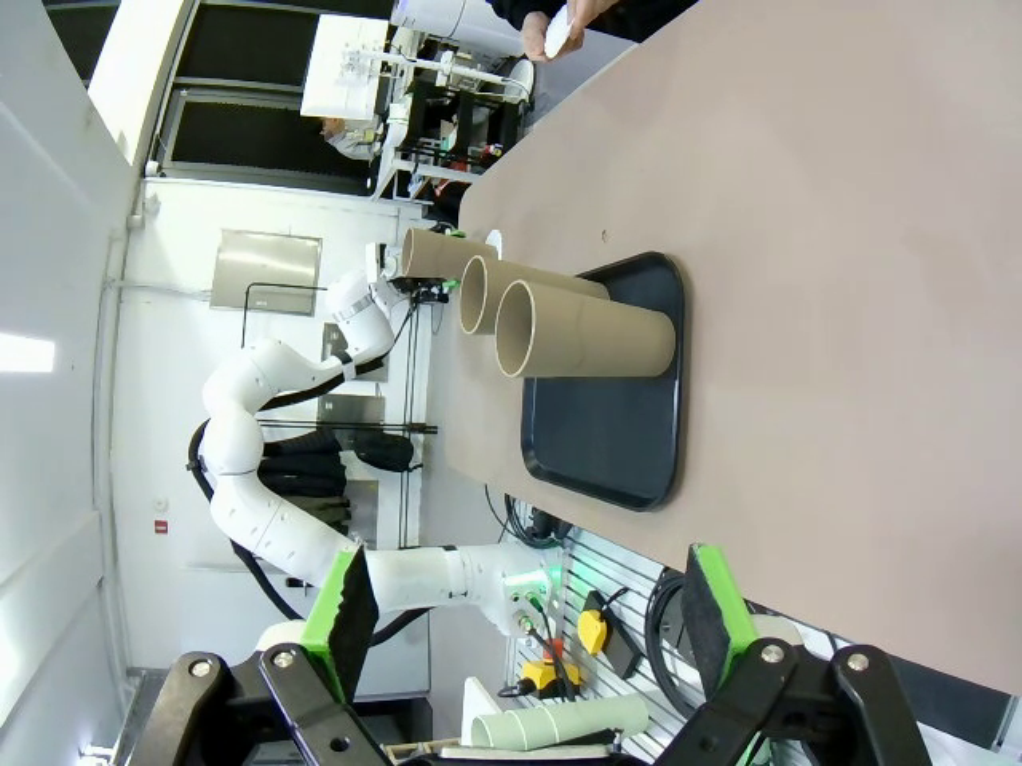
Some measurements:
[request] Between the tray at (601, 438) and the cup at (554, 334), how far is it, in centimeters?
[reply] I get 21.5 centimeters.
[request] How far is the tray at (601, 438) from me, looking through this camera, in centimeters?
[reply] About 65.8 centimeters.
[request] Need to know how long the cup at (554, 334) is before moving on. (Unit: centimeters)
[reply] Roughly 17.1 centimeters at its longest.
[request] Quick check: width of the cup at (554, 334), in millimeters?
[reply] It measures about 73 millimeters.
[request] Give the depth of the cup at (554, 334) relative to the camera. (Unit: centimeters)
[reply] That's 47.9 centimeters.
